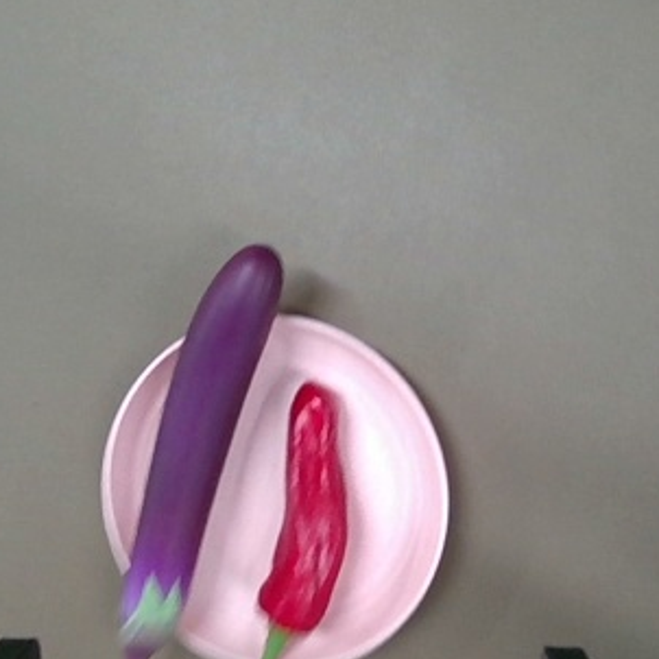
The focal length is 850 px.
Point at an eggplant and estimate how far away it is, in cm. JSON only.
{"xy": [206, 441], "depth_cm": 42.8}
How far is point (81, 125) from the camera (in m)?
0.50
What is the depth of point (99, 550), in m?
0.52
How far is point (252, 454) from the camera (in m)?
0.48
